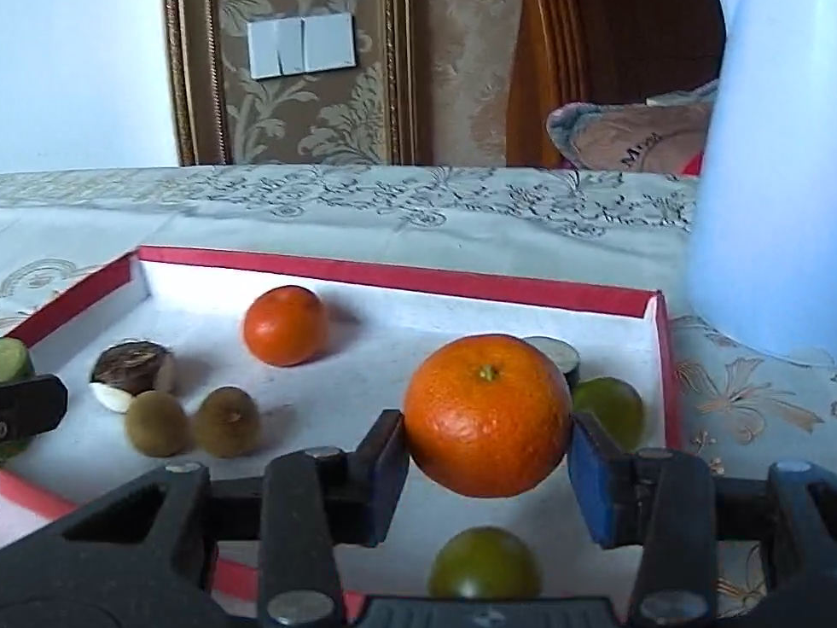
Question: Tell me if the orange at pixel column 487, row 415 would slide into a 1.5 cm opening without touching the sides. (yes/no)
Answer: no

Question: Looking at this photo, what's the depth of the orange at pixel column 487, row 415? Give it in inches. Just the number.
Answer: 5.2

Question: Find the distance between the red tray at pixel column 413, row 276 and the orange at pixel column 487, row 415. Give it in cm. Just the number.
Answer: 21.1

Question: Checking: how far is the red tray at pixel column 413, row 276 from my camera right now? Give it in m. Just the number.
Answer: 0.337

